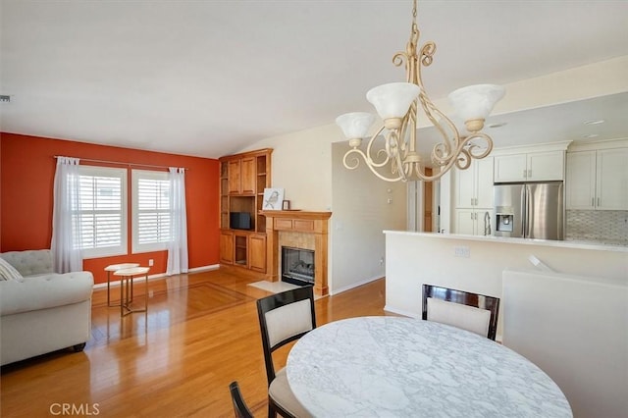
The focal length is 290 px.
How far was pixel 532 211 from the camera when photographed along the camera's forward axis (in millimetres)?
4371

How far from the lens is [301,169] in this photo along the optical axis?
500cm

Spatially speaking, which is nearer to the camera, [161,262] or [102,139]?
[102,139]

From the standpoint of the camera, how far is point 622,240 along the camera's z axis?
4.11m

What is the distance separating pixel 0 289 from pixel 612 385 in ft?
14.1

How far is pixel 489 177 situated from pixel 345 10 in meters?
4.03

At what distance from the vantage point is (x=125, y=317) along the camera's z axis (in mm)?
3627

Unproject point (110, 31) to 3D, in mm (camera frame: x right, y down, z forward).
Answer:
(-1516, -1319, 2166)

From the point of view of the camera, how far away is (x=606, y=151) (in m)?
4.07

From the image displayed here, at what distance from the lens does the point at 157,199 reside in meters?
5.65

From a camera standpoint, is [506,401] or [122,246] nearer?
[506,401]

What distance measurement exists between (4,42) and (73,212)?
121 inches

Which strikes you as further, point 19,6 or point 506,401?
point 19,6

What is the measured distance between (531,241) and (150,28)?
12.4 feet

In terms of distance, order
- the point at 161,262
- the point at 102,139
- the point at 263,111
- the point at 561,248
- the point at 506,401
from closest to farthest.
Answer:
the point at 506,401, the point at 561,248, the point at 263,111, the point at 102,139, the point at 161,262

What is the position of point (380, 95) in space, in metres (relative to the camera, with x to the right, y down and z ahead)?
(0.30, -0.51, 1.32)

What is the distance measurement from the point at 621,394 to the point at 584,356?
222 millimetres

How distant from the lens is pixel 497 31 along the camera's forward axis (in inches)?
82.7

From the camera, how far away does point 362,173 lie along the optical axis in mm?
5180

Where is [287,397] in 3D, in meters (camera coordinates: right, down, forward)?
(-0.13, 0.94, 1.45)

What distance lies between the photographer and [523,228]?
4445 millimetres

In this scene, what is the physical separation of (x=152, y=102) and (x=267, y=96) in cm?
146

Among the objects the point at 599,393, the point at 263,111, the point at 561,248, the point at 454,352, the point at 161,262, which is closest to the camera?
the point at 454,352
